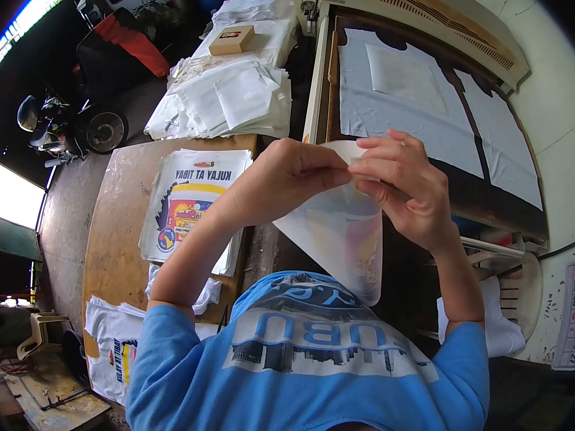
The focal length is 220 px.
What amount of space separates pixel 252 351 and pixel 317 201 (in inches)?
6.89

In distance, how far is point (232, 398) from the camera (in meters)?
0.13

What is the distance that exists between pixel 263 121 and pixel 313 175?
659mm

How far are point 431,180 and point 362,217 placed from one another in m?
0.09

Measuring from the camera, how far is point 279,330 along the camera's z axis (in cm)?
23.0

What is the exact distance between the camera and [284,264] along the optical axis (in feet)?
4.31

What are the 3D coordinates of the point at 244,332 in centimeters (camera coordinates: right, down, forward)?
(-5.0, 13.4, 22.6)

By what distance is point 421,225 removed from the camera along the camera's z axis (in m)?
0.18

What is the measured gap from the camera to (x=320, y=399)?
0.14m

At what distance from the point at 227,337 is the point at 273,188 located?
17.5cm

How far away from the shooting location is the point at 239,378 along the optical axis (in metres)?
0.16

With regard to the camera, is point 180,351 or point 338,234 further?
point 338,234

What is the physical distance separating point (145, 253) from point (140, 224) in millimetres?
136

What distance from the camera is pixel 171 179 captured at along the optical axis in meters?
0.71

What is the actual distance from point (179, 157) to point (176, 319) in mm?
669

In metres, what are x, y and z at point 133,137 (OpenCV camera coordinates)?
(-1.696, -0.891, 1.906)

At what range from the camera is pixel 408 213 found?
18.7 cm

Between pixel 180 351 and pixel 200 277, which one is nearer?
pixel 180 351

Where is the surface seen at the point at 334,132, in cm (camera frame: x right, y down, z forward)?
(12.8, -22.6, 56.2)

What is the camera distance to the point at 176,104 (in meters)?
0.83
